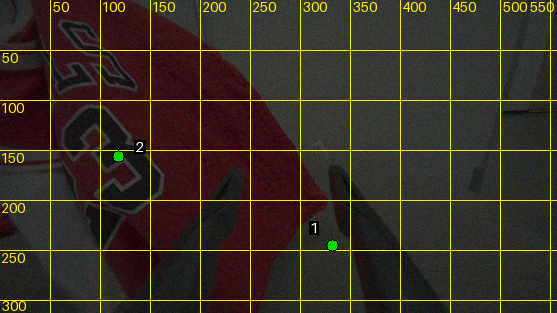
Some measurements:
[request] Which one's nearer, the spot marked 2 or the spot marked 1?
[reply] The spot marked 2
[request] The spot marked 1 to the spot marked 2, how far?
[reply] 271 mm
